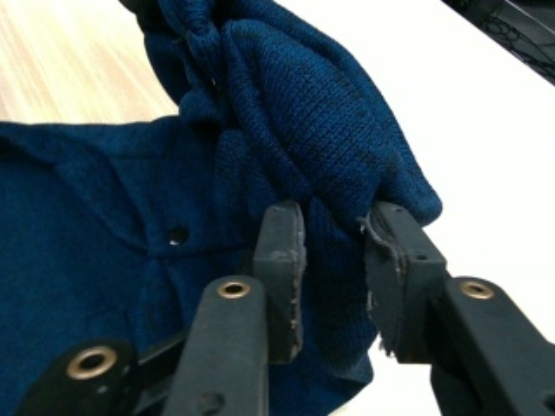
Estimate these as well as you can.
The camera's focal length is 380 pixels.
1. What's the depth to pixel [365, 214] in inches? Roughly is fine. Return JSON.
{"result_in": 4}
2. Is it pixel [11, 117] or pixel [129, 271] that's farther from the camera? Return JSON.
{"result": "pixel [11, 117]"}
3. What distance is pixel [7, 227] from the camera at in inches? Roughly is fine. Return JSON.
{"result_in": 8}
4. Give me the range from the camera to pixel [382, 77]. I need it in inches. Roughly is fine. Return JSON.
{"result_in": 14}
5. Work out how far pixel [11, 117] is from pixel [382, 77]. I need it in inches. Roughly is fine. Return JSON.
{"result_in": 12}
